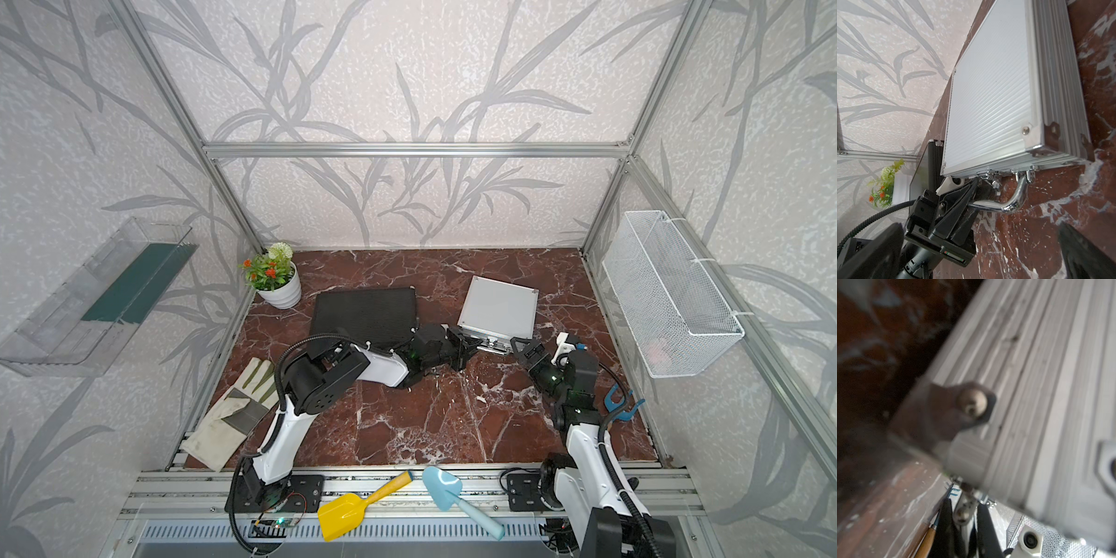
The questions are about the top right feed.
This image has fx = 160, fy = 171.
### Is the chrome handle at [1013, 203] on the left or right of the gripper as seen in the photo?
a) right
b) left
a)

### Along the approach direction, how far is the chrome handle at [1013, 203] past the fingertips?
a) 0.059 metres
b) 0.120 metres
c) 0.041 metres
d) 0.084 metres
a)

